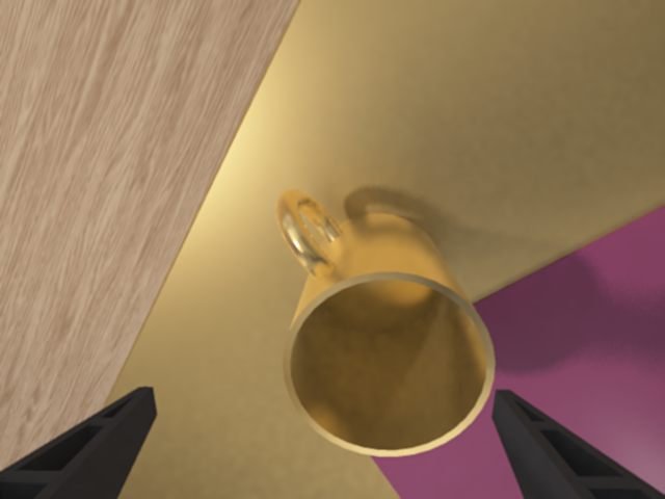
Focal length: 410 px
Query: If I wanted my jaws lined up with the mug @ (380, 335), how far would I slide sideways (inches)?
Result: 1.2 inches right.
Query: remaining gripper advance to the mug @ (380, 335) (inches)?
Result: About 5.5 inches.
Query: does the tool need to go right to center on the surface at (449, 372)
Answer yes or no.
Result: Yes.
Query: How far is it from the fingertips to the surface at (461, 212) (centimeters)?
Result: About 16.5 centimeters.
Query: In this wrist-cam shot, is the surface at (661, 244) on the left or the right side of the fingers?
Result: Right.
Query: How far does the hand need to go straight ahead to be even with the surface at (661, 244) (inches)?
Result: About 5.4 inches.
